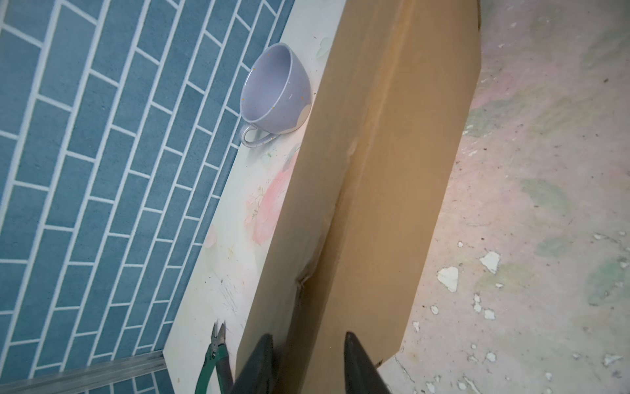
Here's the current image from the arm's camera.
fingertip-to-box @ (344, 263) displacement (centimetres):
1.6 right, 2.4 up, 1.6 forward
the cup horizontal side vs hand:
left
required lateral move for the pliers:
left
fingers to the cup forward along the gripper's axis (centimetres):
28.3
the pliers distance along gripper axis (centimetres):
18.0
